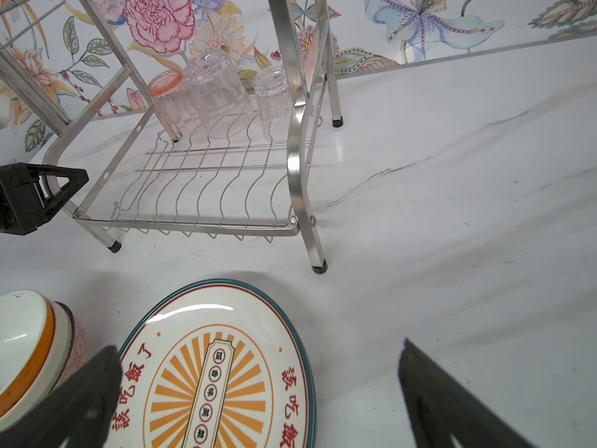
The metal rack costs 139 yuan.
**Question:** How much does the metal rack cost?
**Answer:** 139 yuan

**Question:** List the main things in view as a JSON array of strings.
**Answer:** ["metal wire rack", "drinking glasses", "decorated round plate", "stacked bowls", "marbled white surface", "floral backdrop", "black gripper parts"]

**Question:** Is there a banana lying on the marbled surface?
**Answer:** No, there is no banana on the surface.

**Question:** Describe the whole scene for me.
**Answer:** A metal wire rack holding a few glasses stands on a white marbled surface in front of a colourful floral backdrop. A round plate with an orange sunburst design and Chinese characters lies in front of it, with some stacked bowls to the left. Dark gripper parts show at the edges of the view.

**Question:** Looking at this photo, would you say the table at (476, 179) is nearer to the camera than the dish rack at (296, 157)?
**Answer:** Nope.

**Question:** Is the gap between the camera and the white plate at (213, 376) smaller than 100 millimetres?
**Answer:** Nope.

